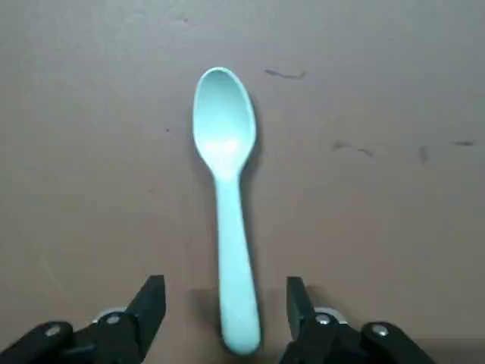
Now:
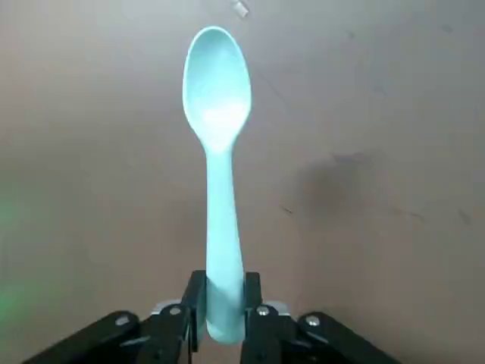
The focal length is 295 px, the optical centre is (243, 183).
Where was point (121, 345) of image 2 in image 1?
on the gripper
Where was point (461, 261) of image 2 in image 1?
[399, 203]
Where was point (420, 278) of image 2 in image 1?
[351, 227]
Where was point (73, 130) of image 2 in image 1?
out of view
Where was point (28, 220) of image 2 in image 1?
out of view
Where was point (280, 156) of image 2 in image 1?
[182, 62]
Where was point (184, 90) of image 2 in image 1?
moved
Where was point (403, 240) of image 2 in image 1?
[334, 176]
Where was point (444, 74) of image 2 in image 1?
out of view
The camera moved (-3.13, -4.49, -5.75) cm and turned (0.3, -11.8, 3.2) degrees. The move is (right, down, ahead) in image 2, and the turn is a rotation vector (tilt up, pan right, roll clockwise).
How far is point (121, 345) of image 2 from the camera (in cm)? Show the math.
Match in image 1: it moves with the camera, so can't triangulate
Depth ≈ 9.7 cm
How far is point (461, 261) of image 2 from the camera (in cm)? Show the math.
Match in image 1: (399, 203)
Lens distortion: small
Without the rotation = (399, 203) rotated by (-0.3, 11.8, -3.2) degrees = (489, 196)
Disparity in y = 196 − 261 = -65 px
Pixels from centre = 196 − 183 = 13 px
Depth = (focal length × move down − pixels from centre × move ahead) ÷ disparity = (295 × (-4.49) − 13 × (-5.75)) ÷ (-65) = (-1324.55 − (-74.75)) ÷ (-65) = -1249.8 ÷ (-65) = 19.2 cm
